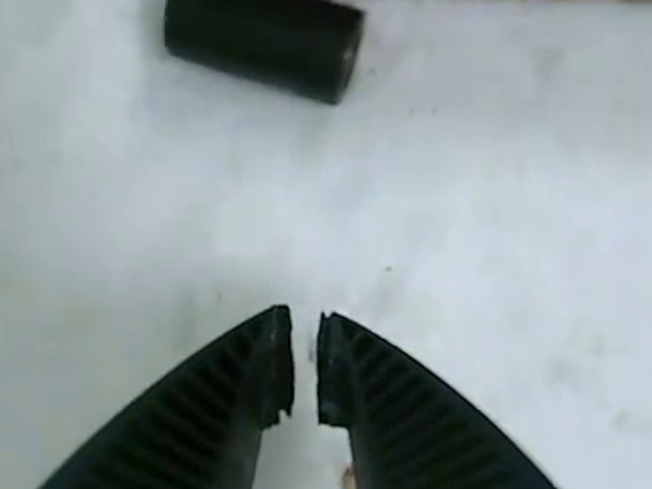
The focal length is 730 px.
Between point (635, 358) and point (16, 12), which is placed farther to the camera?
point (16, 12)

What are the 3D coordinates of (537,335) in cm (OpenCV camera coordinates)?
(4.1, 1.8, 14.0)

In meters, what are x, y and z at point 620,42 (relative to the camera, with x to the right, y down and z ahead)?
(0.060, -0.041, 0.148)

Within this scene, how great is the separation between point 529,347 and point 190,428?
6.9 cm

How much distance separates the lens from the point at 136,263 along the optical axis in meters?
0.151

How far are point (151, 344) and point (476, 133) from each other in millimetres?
78

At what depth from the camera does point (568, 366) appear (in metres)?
0.138

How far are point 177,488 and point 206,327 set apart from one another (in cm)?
5.7

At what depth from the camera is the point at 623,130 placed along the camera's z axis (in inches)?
5.70

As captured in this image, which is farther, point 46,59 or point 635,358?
point 46,59

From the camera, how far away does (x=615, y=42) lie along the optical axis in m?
0.148

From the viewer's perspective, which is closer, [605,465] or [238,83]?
[605,465]

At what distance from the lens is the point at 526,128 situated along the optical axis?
0.147 m

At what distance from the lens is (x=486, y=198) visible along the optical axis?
14.6 centimetres

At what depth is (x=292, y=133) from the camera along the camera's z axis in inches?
5.98

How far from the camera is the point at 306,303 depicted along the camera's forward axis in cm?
14.6

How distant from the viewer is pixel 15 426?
0.147 m

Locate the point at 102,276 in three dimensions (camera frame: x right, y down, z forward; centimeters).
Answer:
(-4.5, 0.6, 15.1)

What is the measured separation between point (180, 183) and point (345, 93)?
0.039 meters
